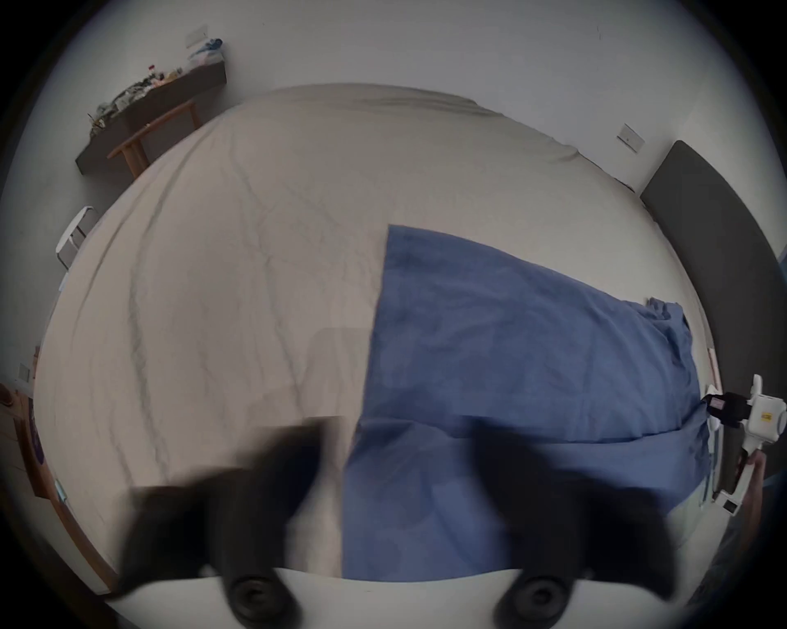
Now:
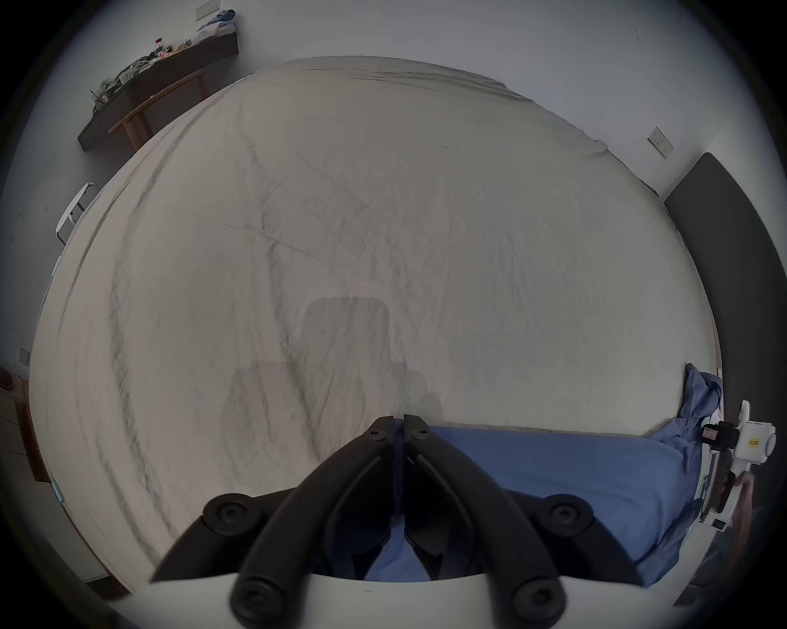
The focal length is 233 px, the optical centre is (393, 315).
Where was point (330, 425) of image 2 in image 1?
[347, 399]
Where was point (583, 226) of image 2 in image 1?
[564, 229]
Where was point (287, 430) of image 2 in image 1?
[310, 405]
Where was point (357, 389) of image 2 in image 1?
[369, 368]
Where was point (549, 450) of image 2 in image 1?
[542, 421]
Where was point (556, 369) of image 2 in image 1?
[542, 351]
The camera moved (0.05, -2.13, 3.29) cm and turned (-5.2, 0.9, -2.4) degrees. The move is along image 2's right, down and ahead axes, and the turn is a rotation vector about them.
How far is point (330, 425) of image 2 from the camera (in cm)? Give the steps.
Match in image 1: (347, 399)
Lens distortion: too large to triangulate
Estimated depth ≈ 12.3 cm
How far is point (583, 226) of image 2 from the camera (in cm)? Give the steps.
Match in image 1: (564, 229)
Lens distortion: too large to triangulate
Estimated depth ≈ 23.1 cm
